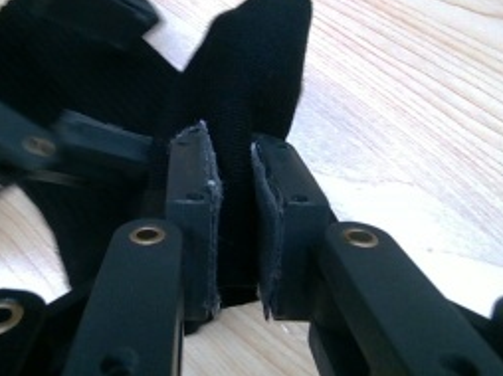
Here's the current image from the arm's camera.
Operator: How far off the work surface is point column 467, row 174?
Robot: 0 centimetres
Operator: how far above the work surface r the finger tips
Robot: 5 centimetres
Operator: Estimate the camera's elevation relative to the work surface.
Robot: 16 centimetres
